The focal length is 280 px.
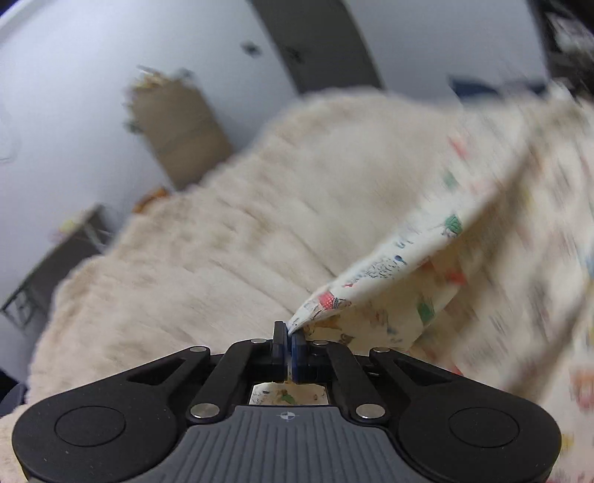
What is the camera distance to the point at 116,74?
110.8cm

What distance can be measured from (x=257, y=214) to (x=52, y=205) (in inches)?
62.35

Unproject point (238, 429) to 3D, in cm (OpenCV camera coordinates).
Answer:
(-1.1, 3.9, 5.8)

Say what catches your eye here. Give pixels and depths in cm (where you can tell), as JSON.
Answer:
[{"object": "fluffy beige blanket", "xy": [241, 252], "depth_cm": 42.1}, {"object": "cream printed sheet", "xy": [438, 260]}]

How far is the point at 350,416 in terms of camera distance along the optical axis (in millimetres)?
63

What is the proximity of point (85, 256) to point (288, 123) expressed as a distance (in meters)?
1.361

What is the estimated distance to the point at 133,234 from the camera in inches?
28.79

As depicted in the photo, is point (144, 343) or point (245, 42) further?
point (245, 42)

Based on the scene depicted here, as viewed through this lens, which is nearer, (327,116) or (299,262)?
(299,262)

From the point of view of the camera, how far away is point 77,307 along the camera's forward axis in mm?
553

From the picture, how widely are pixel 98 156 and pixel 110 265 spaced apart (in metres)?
1.067

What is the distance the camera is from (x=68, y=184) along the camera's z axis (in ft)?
4.051

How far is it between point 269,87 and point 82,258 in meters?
1.548

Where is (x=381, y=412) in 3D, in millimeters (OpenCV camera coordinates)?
(25, 38, 62)

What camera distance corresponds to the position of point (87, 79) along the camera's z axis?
1.038 m

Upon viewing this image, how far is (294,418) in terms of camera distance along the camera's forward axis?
0.062 meters

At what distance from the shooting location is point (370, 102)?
54.9 centimetres
